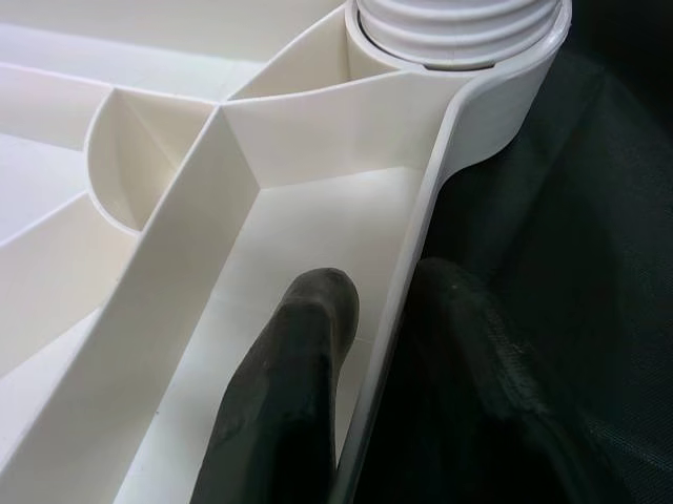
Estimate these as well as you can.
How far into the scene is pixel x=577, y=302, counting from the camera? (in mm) Around 108 mm.
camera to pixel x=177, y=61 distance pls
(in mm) Its depth is about 192 mm.
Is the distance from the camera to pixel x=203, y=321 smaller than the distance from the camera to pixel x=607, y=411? No
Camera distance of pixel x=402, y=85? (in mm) Estimated at 103 mm.
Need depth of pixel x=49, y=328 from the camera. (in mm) I'd estimate 135 mm.
